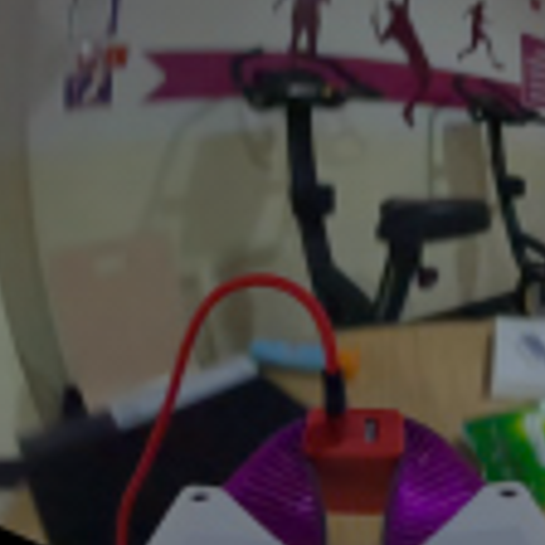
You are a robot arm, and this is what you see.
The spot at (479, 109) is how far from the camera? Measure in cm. It's about 174.2 cm away.
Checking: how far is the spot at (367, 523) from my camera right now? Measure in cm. Around 29.3 cm.
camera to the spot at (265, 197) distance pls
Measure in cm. The depth is 186.7 cm.
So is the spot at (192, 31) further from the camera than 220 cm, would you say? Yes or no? no
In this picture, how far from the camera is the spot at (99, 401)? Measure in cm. About 111.3 cm from the camera.
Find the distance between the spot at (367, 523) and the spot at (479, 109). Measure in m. Close to 1.963 m.
